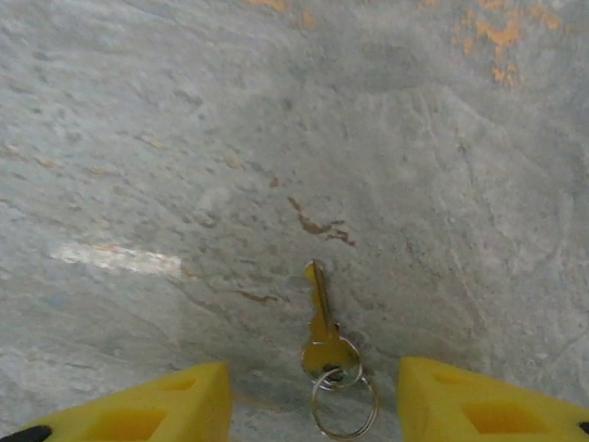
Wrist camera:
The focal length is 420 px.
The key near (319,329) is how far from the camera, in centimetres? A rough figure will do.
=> 9
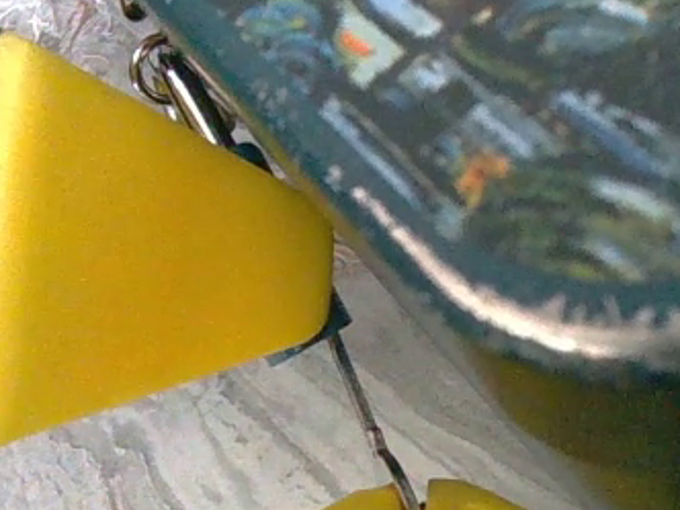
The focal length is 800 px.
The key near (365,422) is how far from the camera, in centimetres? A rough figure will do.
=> 15
